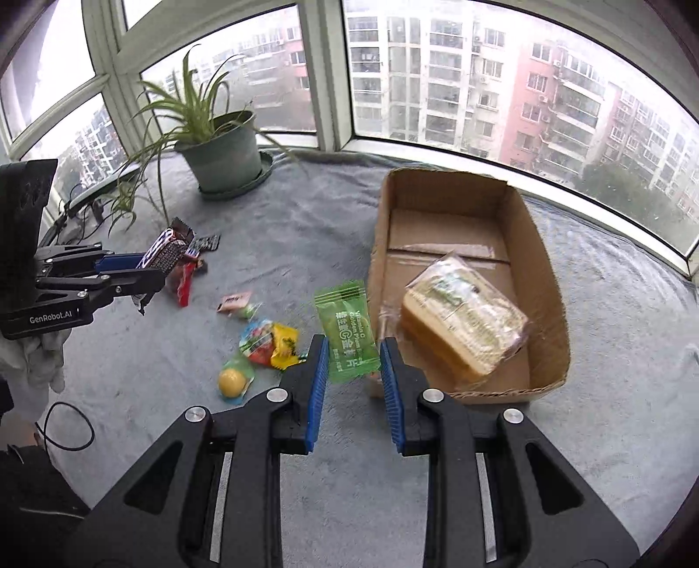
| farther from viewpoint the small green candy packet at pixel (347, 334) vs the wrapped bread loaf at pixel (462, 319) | wrapped bread loaf |
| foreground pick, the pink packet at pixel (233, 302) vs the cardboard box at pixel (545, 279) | cardboard box |
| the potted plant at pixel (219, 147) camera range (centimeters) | 34 |
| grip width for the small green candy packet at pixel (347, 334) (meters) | 0.02 |
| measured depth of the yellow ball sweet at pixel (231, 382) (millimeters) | 215 |
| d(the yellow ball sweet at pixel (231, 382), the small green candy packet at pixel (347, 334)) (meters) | 0.16 |
